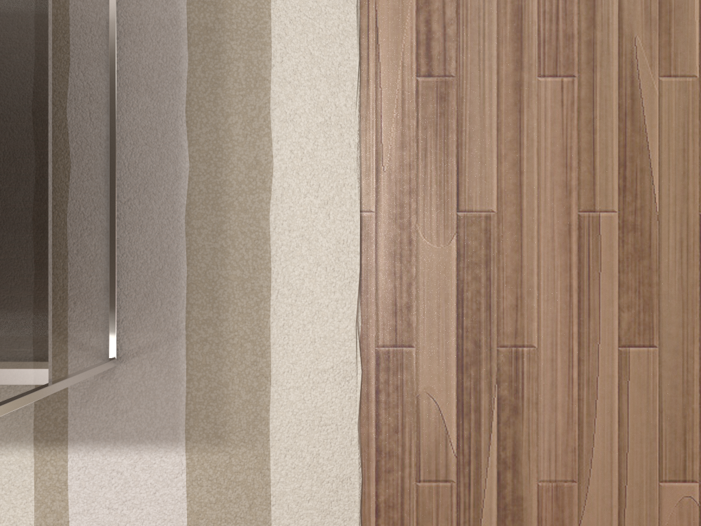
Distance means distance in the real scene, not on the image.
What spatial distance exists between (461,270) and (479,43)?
483 mm

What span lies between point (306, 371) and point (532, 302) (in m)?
0.50

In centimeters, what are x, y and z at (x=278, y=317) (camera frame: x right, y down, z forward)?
(-15, 11, 128)

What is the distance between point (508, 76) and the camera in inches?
50.7

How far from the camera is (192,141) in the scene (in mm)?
1278

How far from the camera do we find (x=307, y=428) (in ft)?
4.19

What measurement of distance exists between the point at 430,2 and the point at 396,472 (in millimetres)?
998

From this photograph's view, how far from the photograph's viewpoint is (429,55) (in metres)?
1.29

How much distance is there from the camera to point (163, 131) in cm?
128

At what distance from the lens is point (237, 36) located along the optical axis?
1.28 m

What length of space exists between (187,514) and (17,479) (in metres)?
0.36

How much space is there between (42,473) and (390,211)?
919 mm

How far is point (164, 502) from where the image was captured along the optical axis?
1.28 m

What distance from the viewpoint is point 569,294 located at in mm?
1287

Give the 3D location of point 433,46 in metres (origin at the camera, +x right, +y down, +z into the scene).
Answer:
(0.18, -0.46, 1.29)

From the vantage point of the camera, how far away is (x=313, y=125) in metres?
1.28

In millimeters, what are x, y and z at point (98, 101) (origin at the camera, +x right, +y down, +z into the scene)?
(-530, -339, 1276)

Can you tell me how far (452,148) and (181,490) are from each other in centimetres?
92
